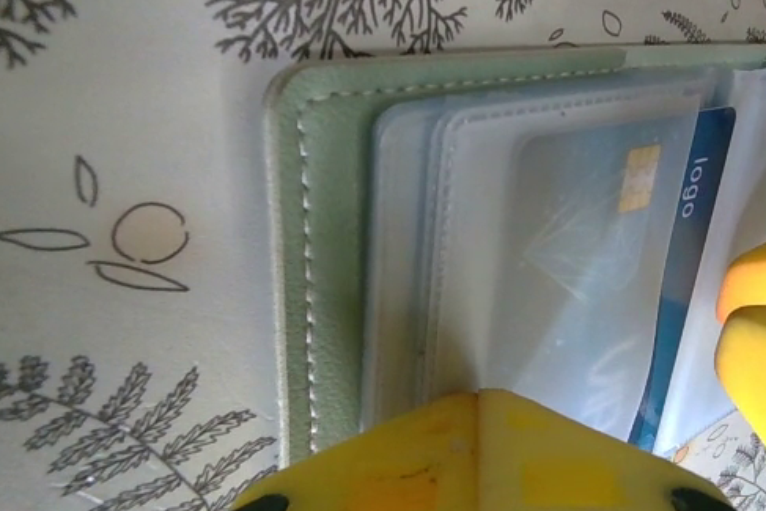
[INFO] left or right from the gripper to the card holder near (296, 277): left
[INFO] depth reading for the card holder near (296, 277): 0.08 m
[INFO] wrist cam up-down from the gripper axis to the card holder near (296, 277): 0.03 m up
